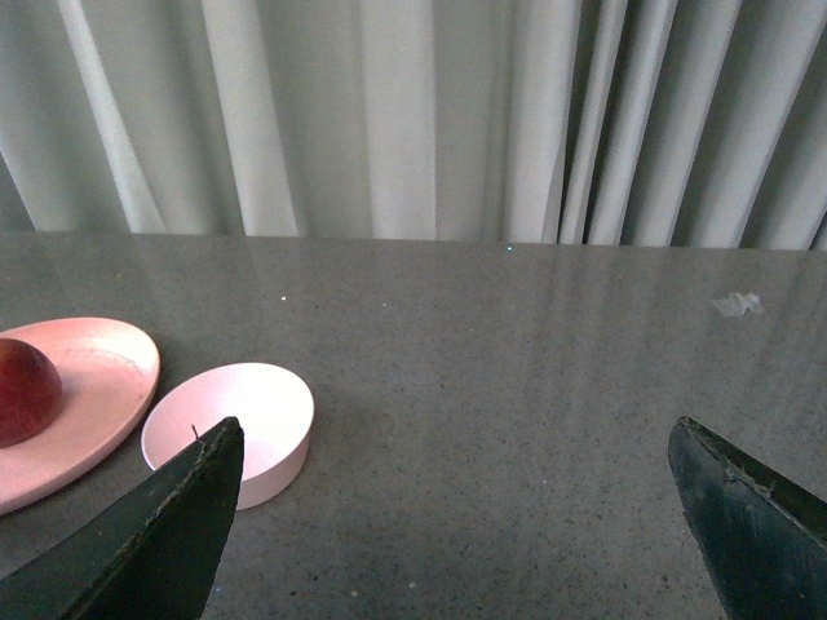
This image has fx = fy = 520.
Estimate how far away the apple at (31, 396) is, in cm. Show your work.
Real span: about 7.2 cm
Opposite edges: (31, 345), (31, 437)
Span in pixels = 437 - 345 = 92 px
Distance from the camera = focal length * real span / span in pixels = 520 * 7.2 / 92 = 40.7 cm
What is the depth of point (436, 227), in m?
0.707
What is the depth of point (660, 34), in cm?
52.9
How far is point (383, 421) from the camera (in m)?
0.426
